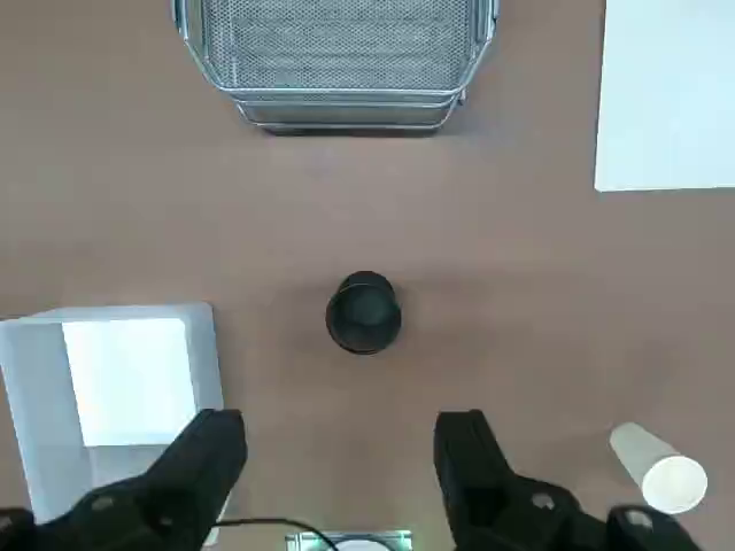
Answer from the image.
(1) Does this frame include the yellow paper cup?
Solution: no
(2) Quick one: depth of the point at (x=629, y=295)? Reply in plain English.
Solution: The point at (x=629, y=295) sits 24.2 inches from the camera.
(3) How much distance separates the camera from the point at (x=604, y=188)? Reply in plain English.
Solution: The depth of the point at (x=604, y=188) is 23.0 inches.
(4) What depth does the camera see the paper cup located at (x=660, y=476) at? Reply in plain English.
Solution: From the viewpoint of this photo, the paper cup located at (x=660, y=476) is 21.7 inches away.
